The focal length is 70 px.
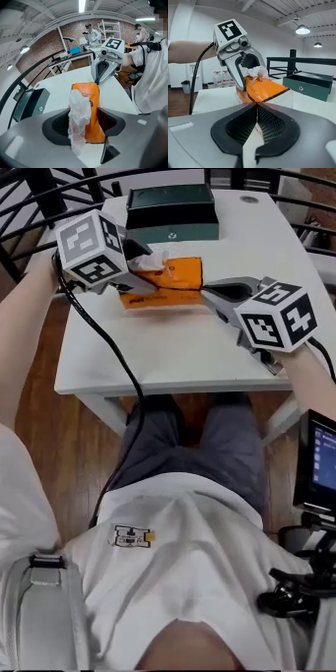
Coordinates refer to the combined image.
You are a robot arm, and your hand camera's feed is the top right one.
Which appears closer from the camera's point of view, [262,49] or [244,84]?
[244,84]

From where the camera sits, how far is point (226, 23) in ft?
0.466

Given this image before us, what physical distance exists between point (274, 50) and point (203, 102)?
2858 mm

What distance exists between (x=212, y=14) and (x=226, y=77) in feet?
5.836

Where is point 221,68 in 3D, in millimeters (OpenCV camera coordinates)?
(-827, -384, 1854)

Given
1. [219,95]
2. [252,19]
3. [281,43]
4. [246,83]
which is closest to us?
[246,83]

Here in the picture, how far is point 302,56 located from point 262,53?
10.233 ft

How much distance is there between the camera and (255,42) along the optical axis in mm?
2076

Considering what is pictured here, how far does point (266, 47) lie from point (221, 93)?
2510 mm

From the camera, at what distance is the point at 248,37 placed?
1910 millimetres

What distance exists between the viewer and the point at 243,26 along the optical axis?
1.722 metres

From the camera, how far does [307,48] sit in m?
3.233

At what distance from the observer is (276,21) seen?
6.904 ft

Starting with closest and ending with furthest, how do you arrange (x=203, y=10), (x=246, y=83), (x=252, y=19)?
1. (x=246, y=83)
2. (x=203, y=10)
3. (x=252, y=19)

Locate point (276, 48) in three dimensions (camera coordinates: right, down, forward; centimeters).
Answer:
(98.9, -139.9, 253.7)

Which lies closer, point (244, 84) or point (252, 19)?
point (244, 84)

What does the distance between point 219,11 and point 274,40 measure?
215.6 cm

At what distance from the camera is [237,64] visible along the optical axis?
185mm

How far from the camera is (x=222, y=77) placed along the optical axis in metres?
1.779

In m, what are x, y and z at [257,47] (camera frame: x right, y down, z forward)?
(0.175, -1.199, 2.164)

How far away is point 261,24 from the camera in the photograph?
1.925 meters

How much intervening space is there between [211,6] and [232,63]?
2.410m
